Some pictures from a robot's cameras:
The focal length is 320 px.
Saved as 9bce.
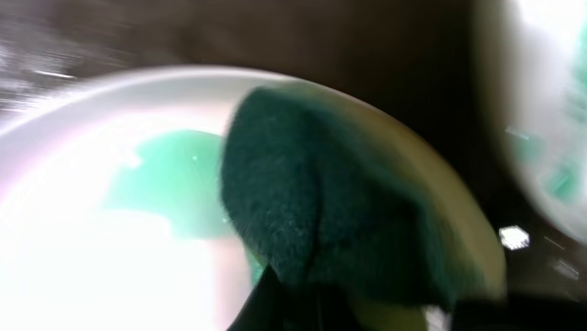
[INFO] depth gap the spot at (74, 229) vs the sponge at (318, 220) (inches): 0.8
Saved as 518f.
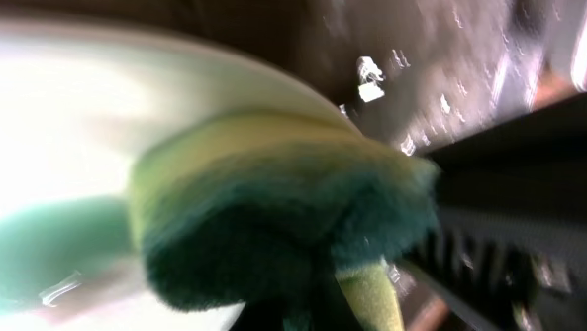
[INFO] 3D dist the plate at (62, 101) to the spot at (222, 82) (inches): 1.1
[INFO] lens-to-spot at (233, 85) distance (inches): 2.8
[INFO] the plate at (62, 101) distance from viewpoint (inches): 2.1
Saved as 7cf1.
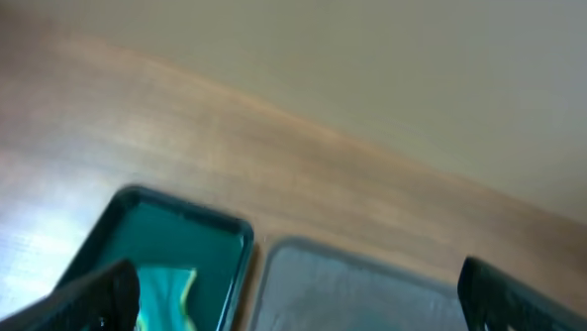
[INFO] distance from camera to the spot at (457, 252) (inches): 22.9
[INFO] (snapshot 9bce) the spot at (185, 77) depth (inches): 4.0
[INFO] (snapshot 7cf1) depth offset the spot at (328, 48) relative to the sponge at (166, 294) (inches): 5.8
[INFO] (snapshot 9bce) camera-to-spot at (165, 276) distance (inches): 4.4
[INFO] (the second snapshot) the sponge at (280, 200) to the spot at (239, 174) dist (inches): 0.4
